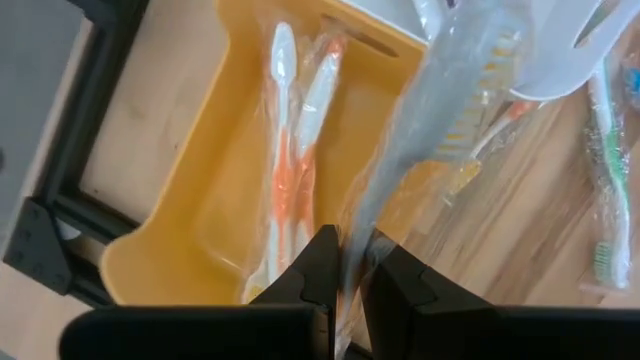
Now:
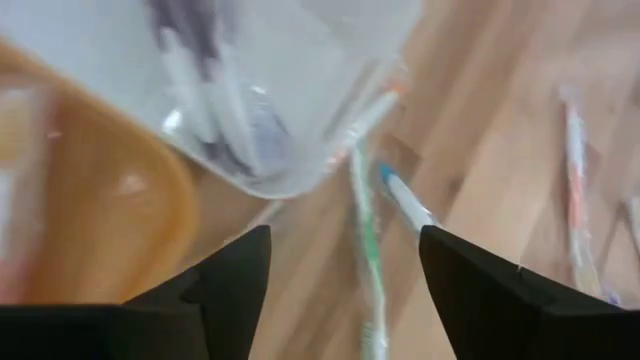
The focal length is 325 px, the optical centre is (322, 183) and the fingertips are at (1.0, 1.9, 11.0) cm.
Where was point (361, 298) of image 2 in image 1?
[596, 217]
